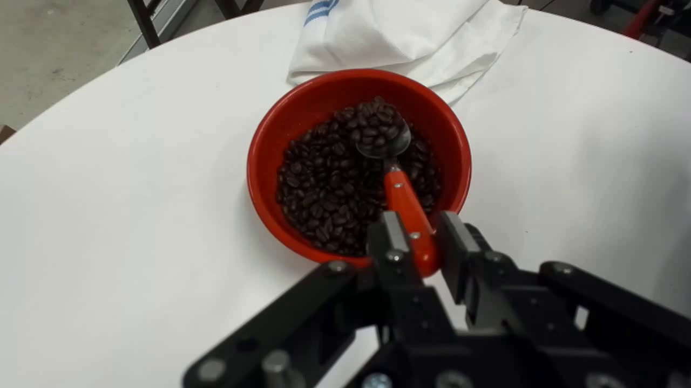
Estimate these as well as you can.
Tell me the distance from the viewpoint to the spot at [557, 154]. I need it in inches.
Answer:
13.2 inches
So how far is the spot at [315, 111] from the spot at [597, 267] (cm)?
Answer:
24.8 centimetres
